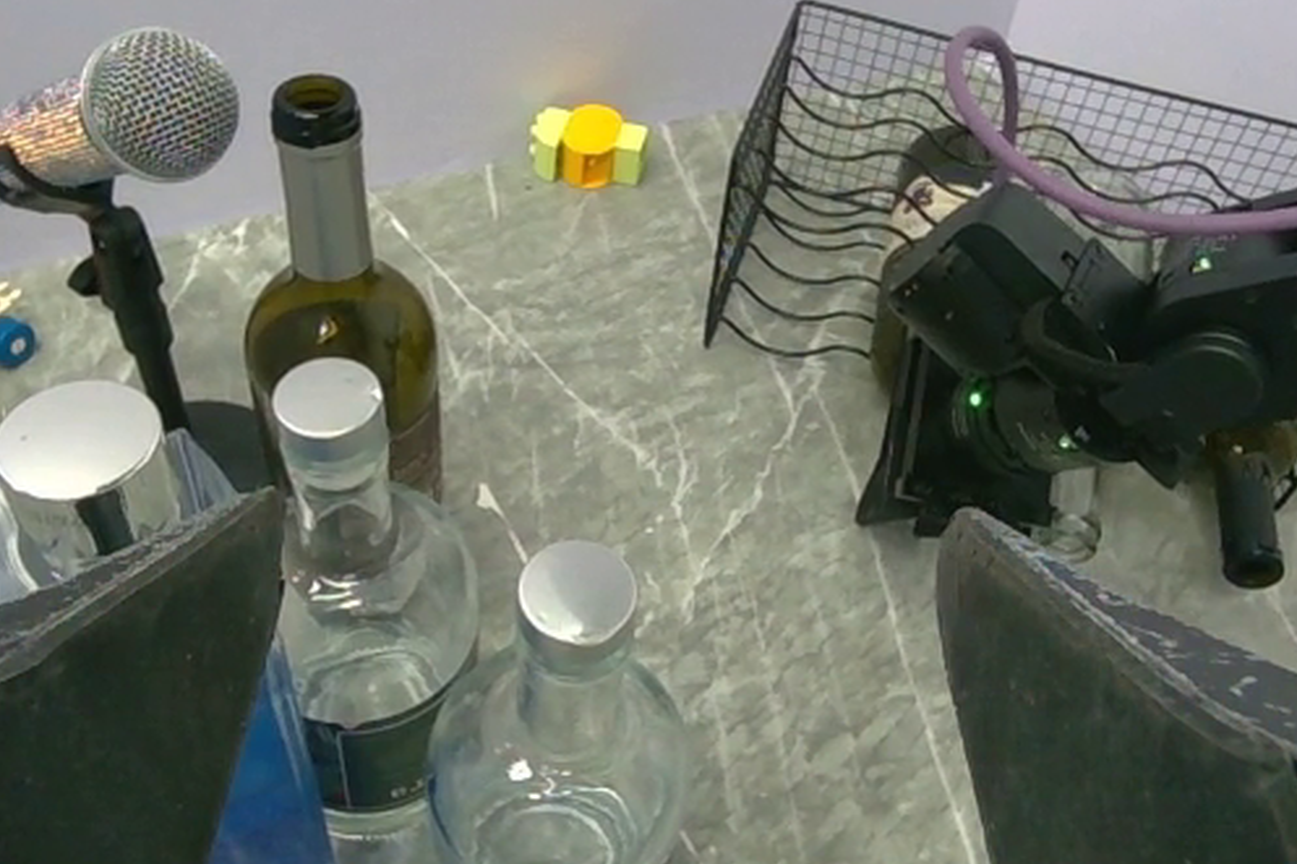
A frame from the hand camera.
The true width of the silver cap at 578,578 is 32 millimeters.
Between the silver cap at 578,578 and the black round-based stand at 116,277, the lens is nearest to the silver cap.
